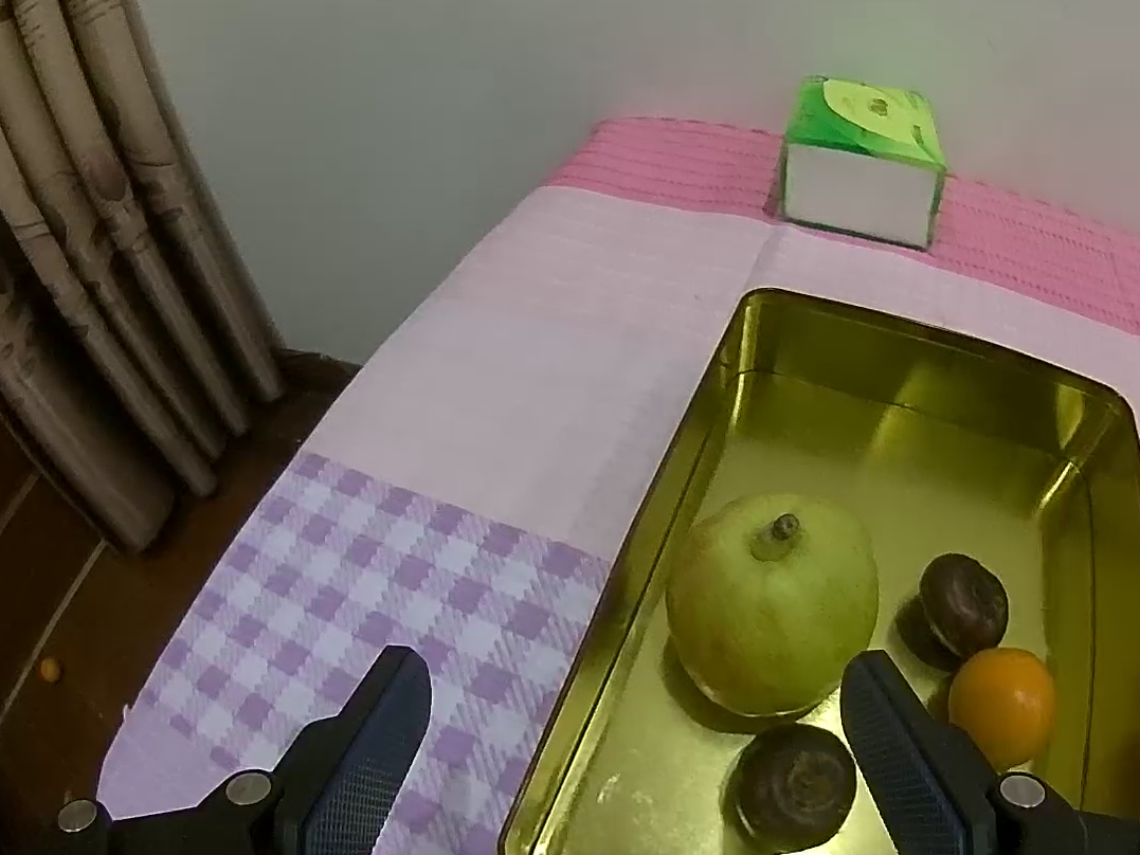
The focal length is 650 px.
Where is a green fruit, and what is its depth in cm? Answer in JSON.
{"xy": [774, 579], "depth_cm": 16.4}
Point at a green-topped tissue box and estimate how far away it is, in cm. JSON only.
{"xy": [862, 149], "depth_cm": 31.9}
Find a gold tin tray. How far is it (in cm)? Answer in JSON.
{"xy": [967, 446], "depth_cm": 26.2}
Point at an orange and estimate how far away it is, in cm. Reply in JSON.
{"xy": [1002, 689], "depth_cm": 16.7}
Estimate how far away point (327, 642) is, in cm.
22.2
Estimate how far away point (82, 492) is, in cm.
70.2
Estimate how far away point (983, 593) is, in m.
0.194
